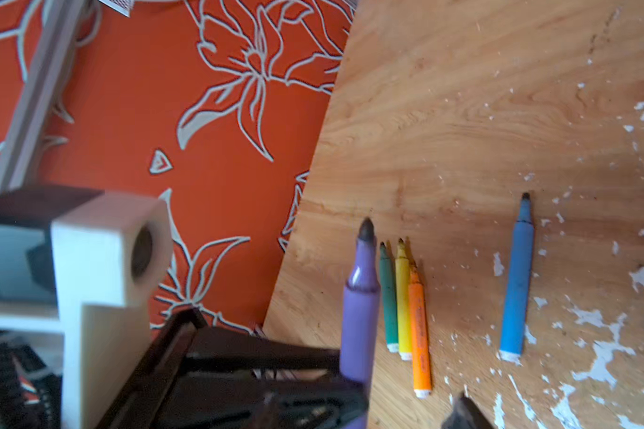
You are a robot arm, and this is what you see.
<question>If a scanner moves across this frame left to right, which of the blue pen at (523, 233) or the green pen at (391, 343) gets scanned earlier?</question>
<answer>The green pen</answer>
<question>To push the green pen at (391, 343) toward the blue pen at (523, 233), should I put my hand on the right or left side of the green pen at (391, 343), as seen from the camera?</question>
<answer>Left</answer>
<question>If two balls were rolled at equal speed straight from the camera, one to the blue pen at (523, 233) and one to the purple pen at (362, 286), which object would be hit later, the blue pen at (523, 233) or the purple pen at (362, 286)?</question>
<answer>The blue pen</answer>
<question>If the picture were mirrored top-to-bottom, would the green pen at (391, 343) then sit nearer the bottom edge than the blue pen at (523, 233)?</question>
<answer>No</answer>
